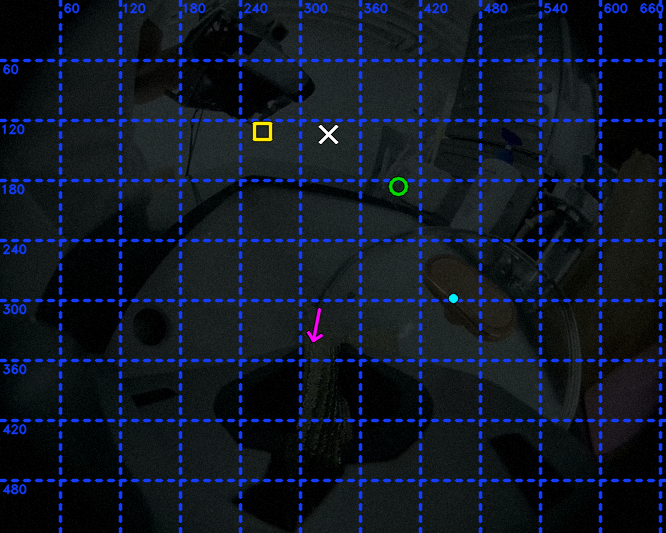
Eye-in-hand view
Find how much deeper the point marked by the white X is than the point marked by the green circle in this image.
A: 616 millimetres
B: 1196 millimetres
B
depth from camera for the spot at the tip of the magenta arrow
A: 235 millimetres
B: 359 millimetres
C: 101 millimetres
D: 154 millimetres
C
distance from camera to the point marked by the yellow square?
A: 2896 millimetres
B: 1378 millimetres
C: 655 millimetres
B
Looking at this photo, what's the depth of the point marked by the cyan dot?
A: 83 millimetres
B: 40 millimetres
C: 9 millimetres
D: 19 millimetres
A
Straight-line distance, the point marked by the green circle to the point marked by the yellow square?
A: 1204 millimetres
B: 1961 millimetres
B
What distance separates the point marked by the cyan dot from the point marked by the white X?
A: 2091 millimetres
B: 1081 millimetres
A
